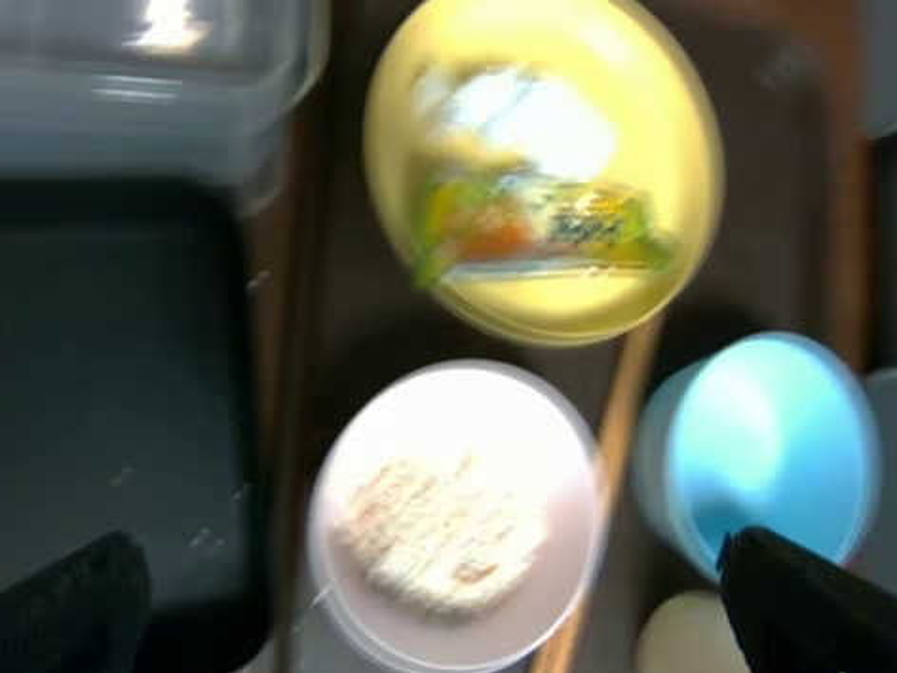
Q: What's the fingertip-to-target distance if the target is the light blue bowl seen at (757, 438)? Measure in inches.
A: approx. 11.9 inches
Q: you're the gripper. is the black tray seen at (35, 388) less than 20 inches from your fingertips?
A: yes
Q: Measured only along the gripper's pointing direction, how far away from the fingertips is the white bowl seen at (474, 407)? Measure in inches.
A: approx. 6.5 inches
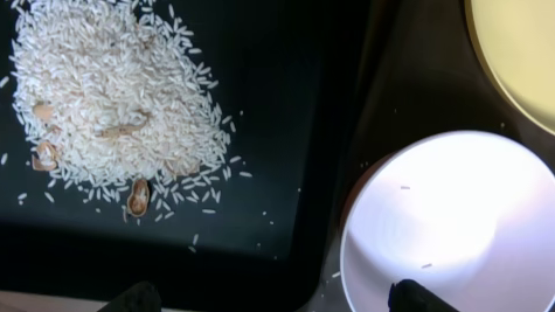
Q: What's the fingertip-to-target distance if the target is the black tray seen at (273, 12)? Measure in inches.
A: approx. 6.4 inches
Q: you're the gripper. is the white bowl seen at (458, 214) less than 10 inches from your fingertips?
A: yes
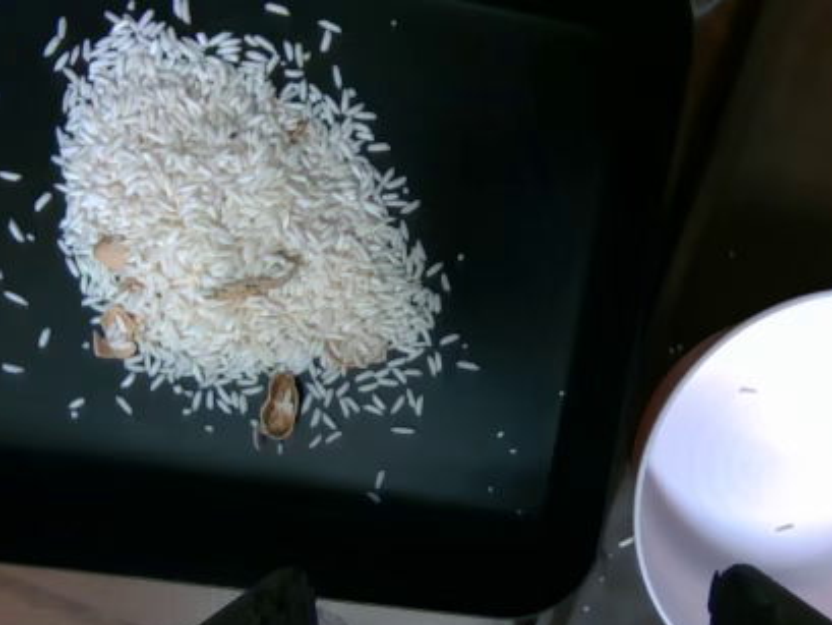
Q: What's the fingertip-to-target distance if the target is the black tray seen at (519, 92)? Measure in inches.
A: approx. 6.4 inches
